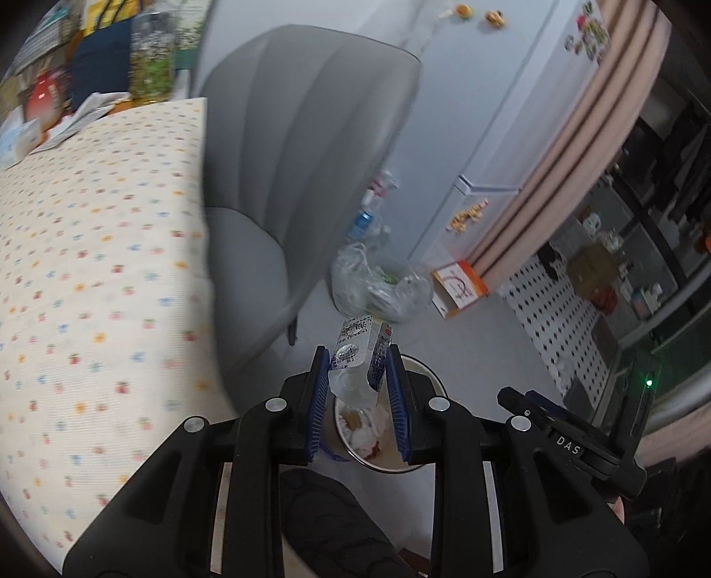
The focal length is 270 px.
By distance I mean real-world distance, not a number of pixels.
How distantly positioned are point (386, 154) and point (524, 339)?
54.32 inches

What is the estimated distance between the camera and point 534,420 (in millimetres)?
159

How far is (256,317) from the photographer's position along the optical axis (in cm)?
46.9

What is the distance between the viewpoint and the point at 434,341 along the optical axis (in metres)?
1.10

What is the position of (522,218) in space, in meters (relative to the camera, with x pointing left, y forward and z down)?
(-0.728, 1.009, -0.287)

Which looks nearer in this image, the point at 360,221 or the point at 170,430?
the point at 170,430

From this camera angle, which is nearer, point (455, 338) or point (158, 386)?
point (158, 386)

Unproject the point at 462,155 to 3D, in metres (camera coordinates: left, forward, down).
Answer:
(-0.331, 0.734, -0.399)

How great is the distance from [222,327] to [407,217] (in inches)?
31.23

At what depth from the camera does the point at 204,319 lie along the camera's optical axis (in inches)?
6.55

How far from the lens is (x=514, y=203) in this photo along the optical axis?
39.99 inches

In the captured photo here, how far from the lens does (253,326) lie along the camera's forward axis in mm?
458

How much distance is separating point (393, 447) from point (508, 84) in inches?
40.26

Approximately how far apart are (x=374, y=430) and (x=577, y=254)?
2604mm

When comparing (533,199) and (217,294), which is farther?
(533,199)

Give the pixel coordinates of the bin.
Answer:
(395,452)

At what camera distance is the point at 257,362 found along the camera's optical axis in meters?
0.84

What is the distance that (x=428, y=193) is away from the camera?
0.89 meters
